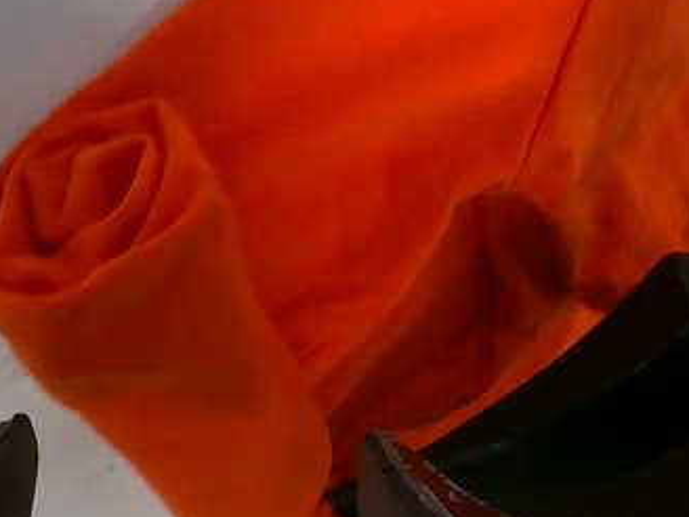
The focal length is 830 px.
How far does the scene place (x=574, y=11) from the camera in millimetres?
228

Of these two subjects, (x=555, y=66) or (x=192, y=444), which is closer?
(x=192, y=444)

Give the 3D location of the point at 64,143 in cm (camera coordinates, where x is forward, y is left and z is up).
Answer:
(15.6, 5.4, 2.2)

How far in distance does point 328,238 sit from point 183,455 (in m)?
0.068

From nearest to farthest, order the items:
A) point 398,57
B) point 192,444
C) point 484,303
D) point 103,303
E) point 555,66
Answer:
point 103,303 < point 192,444 < point 398,57 < point 555,66 < point 484,303

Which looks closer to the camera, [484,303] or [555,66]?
[555,66]

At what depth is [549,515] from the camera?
0.606ft

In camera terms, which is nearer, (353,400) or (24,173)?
(24,173)

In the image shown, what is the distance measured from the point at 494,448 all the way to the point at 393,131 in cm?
8.0

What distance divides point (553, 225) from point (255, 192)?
98mm

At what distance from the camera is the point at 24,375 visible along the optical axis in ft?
0.584

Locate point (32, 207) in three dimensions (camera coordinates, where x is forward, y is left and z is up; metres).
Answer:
(0.151, 0.059, 0.010)

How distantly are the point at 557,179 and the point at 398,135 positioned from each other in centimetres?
5.8

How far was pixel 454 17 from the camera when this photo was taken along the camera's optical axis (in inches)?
8.01

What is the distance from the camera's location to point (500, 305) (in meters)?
0.254

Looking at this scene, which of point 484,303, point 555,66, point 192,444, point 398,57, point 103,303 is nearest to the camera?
point 103,303

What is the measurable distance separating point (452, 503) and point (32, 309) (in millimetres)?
78

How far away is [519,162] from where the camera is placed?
237mm

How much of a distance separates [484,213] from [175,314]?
114mm

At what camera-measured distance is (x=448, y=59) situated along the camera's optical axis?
0.680ft

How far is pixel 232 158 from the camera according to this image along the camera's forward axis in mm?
183

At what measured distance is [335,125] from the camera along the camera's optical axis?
19.5cm

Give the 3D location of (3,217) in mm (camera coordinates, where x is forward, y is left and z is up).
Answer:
(146, 63, 8)
